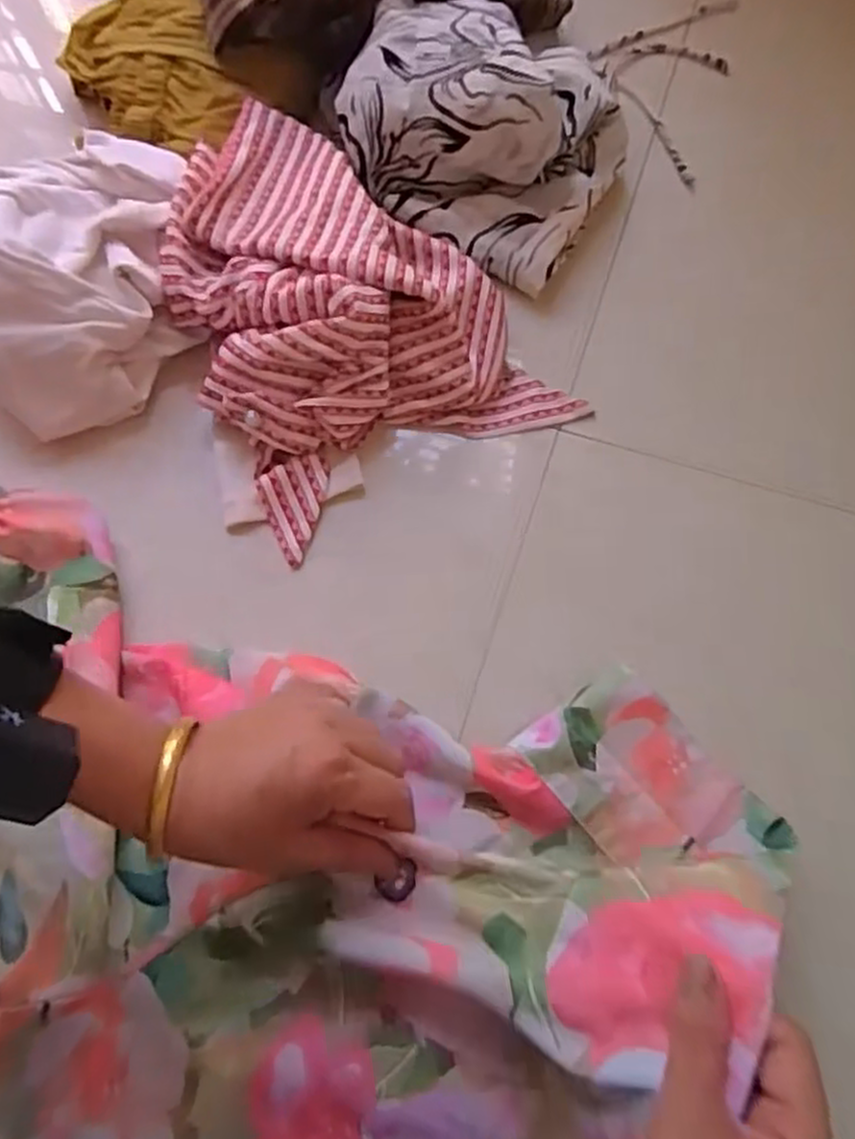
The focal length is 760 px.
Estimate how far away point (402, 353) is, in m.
0.42
